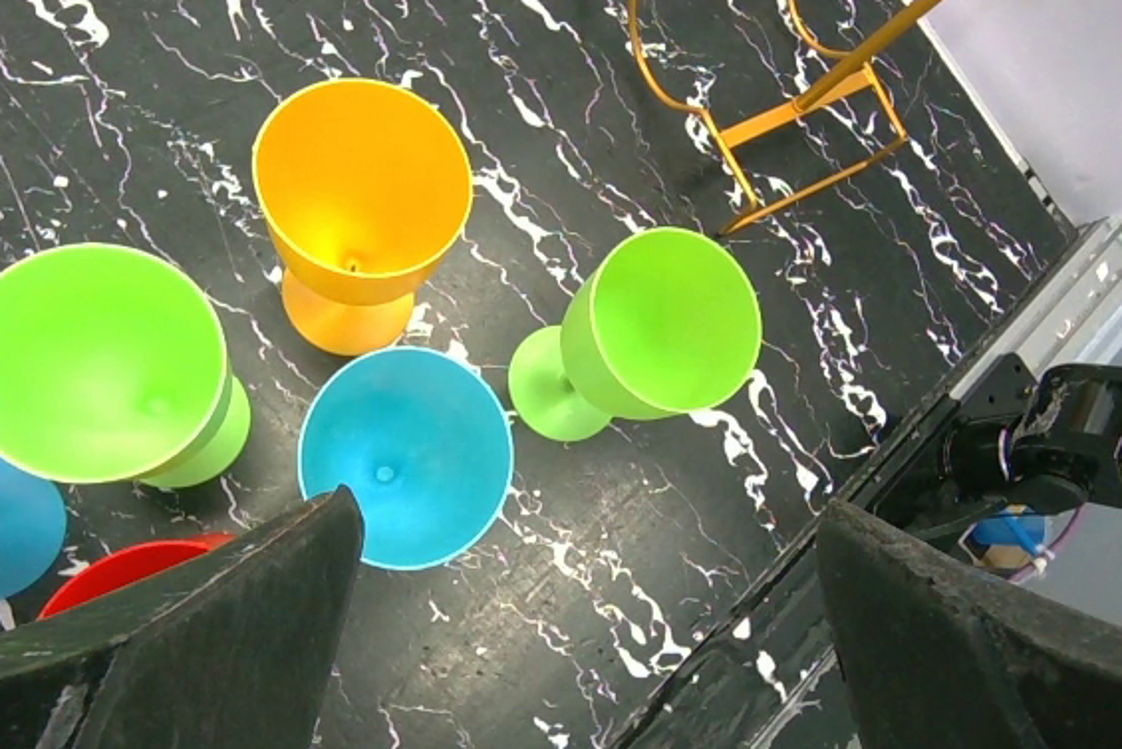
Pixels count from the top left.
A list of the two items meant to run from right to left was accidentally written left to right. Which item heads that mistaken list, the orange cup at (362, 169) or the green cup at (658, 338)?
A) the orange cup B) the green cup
A
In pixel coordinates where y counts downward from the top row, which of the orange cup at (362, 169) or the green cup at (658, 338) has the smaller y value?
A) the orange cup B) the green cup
A
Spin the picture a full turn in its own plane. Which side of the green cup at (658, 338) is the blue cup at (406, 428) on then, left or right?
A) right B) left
B
